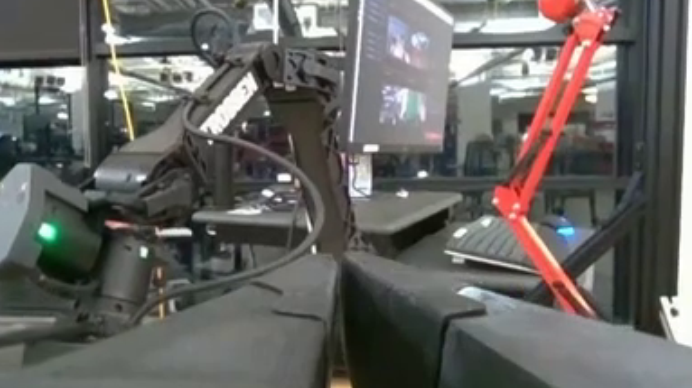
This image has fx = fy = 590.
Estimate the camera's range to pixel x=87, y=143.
About 304 cm
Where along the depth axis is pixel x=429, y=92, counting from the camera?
About 137 cm
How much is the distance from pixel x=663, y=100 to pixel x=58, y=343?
About 70 cm
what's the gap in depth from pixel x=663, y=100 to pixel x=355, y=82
About 33 cm
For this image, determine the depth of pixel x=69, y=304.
About 39 cm
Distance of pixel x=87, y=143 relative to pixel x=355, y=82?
About 244 cm
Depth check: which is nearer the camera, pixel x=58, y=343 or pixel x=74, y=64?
Pixel x=58, y=343
